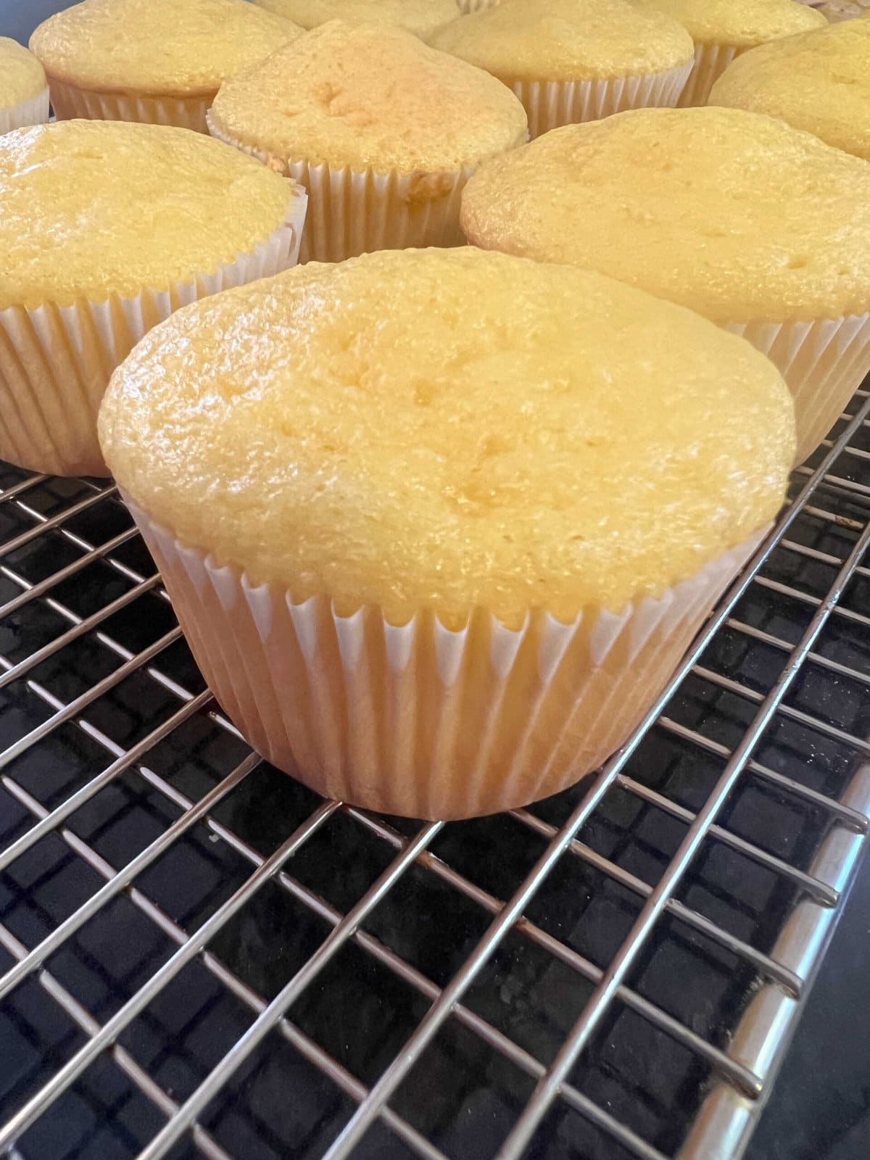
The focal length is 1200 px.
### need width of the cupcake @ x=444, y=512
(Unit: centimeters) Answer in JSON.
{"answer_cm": 7.1}

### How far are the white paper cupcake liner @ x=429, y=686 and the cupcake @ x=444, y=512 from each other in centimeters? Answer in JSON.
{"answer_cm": 2.0}

